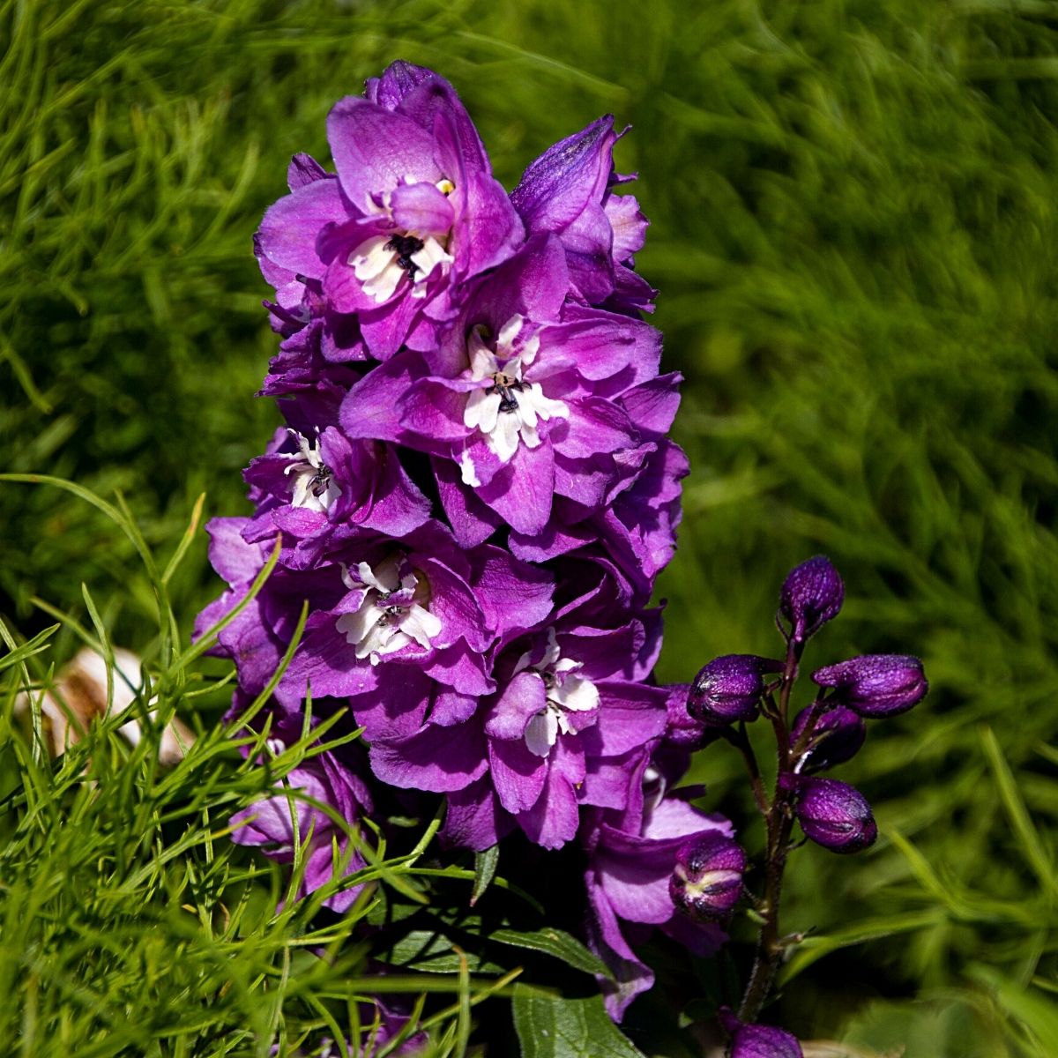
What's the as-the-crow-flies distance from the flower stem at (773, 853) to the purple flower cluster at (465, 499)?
About 9.7 centimetres apart.
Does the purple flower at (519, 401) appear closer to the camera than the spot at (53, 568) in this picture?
yes
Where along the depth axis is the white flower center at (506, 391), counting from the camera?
35.2 centimetres.
